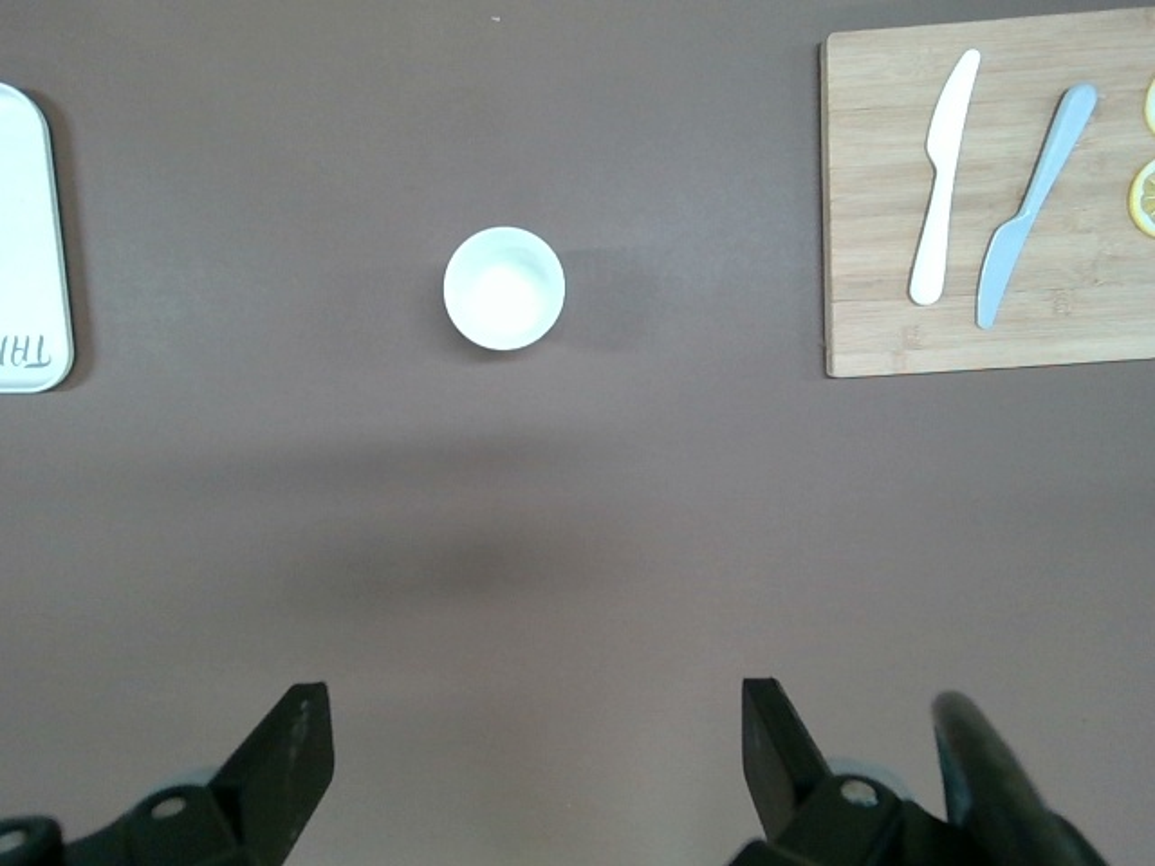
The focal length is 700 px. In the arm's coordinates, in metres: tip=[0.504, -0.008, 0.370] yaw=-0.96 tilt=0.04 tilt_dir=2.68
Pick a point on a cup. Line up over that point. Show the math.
Cup: pixel (502, 275)
Spot straight below the gripper: (578, 449)
Gap right in the image: about -0.050 m
Gap up in the image: about 0.127 m
Image right, in the arm's axes = (cos(yaw), sin(yaw)) = (cos(-0.96), sin(-0.96)) = (0.574, -0.819)
Image up, in the arm's axes = (-sin(yaw), cos(yaw)) = (0.819, 0.574)
Move = gap right * image right + gap up * image up = -0.050 * (0.574, -0.819) + 0.127 * (0.819, 0.574) = (0.075, 0.114) m
Goal = tip + move = (0.504, -0.008) + (0.075, 0.114) = (0.579, 0.106) m
Length of the move = sqrt(0.075^2 + 0.114^2) = 0.136 m
Already lined up (within 0.02 m)? 0.136 >= 0.02, so no
